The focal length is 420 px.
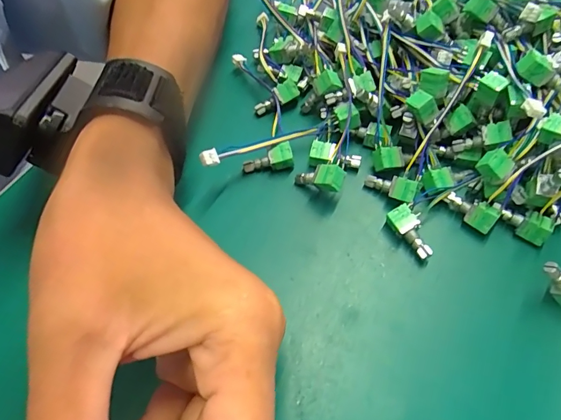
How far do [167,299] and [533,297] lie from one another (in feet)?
0.562

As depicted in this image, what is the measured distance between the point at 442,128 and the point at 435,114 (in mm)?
17

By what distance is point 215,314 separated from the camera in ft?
0.411

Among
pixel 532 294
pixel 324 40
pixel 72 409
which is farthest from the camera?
pixel 324 40

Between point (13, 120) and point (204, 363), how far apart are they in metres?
0.125

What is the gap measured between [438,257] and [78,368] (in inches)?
6.62

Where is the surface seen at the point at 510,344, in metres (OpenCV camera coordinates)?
(0.103, 0.060, 0.190)

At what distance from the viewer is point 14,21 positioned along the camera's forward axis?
242 mm

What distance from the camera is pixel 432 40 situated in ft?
0.779

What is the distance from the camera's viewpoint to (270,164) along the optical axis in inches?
9.37

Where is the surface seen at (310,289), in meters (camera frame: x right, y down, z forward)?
(0.015, 0.039, 0.208)

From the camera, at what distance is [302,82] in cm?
26.6

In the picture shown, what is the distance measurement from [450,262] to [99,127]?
174 mm

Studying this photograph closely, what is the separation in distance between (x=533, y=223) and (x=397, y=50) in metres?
0.121

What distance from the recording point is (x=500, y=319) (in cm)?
19.6

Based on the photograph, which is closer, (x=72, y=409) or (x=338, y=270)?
(x=72, y=409)

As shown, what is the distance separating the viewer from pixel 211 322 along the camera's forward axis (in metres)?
0.125

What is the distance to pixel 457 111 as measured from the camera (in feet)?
0.745

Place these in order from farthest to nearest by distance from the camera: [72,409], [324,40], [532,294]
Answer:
1. [324,40]
2. [532,294]
3. [72,409]

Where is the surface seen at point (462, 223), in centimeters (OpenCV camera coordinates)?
(9.3, 0.7, 21.8)

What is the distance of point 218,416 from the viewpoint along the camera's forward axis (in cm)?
11.9

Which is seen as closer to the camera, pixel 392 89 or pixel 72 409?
pixel 72 409

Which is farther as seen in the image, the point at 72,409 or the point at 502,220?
the point at 502,220
